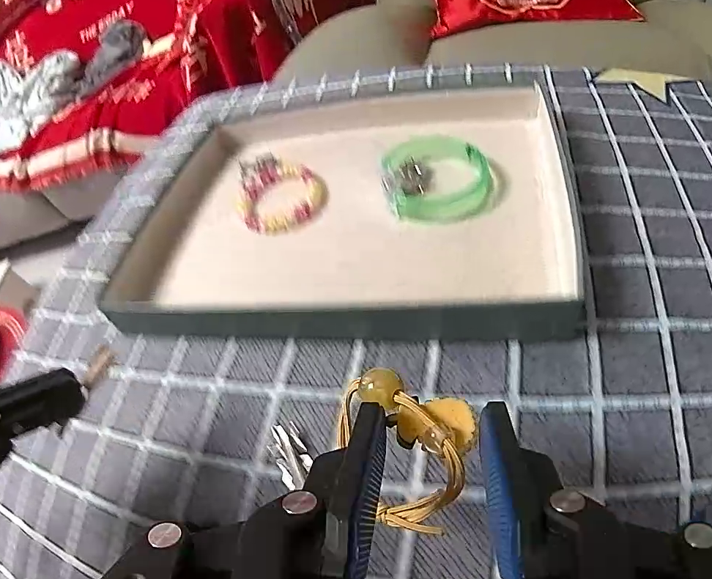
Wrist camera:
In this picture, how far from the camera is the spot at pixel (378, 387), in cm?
13.0 centimeters
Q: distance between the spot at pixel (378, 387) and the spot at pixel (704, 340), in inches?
6.7 inches
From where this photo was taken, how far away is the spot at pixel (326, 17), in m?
1.130 meters
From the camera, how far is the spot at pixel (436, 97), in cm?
32.5 centimeters
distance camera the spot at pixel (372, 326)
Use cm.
21.6 centimeters
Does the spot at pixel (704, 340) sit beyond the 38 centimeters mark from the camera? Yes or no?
no
